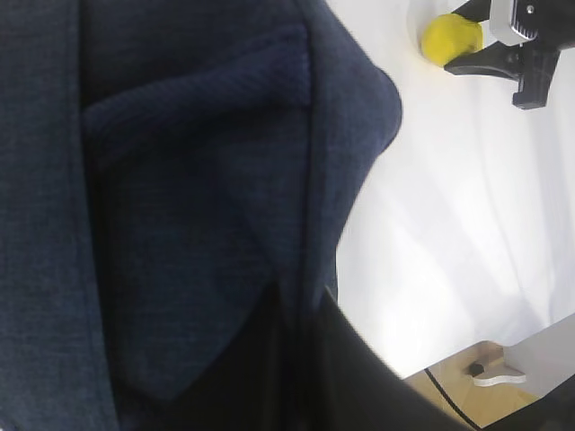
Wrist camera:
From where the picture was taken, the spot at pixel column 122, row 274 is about 12.1 cm away.
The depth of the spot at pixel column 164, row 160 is 12.4 cm.
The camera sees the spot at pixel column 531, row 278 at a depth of 54.4 cm.
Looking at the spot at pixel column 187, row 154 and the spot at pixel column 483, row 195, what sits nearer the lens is the spot at pixel column 187, row 154.
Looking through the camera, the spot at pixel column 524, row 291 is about 53.8 cm away.
